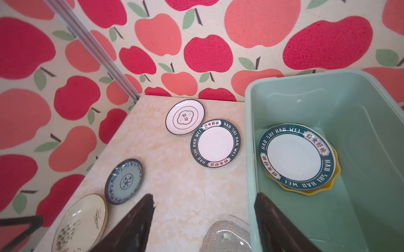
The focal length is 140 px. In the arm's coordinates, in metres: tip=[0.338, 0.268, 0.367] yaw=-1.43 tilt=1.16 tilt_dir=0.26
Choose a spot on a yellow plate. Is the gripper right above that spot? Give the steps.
Yellow plate: at (335, 174)
Going straight down, the gripper lands at: (239, 230)
Offset right in the picture ≈ 0.252 m
Offset up in the picture ≈ 0.098 m
Picture right, in the arm's axes = (cos(yaw), sin(yaw)) = (cos(-1.43), sin(-1.43)) = (0.140, -0.990)
Picture up, in the arm's axes = (-sin(yaw), cos(yaw)) = (0.990, 0.140)
Move = offset right · picture right + offset up · picture up = 0.252 · (0.140, -0.990) + 0.098 · (0.990, 0.140) = (0.132, -0.236) m
Goal = tip + move = (0.338, 0.268) + (0.132, -0.236) = (0.470, 0.032) m
Distance to move = √(0.132² + (-0.236)²) = 0.270 m
Lined up (within 0.02 m)? 0.270 ≥ 0.02, so no
